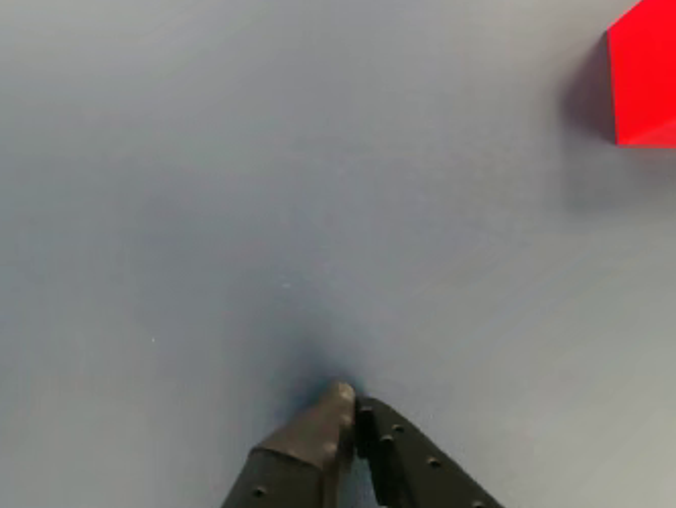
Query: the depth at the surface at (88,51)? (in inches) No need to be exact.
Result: Roughly 5 in.
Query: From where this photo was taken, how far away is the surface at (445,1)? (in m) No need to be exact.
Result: 0.15 m or so.
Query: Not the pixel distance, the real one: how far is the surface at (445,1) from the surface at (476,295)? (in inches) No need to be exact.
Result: Roughly 3 in.
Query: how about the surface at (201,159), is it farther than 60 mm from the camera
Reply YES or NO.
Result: YES
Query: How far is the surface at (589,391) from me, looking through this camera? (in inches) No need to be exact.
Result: Approximately 6 in.
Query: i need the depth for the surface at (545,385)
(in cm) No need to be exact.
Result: I'd estimate 14 cm.
